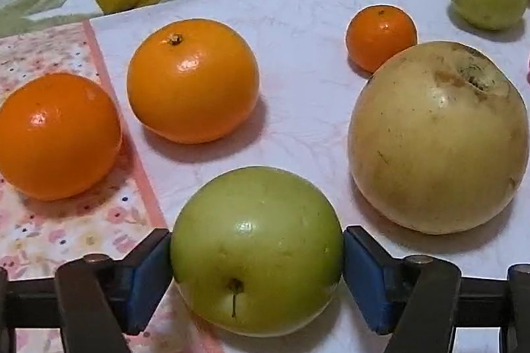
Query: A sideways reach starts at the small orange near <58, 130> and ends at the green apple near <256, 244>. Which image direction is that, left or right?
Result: Right
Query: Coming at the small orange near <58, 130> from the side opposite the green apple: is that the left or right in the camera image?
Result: Left
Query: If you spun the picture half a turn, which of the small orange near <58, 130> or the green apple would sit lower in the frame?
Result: The small orange
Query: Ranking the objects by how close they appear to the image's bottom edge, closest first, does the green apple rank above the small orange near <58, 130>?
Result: Yes
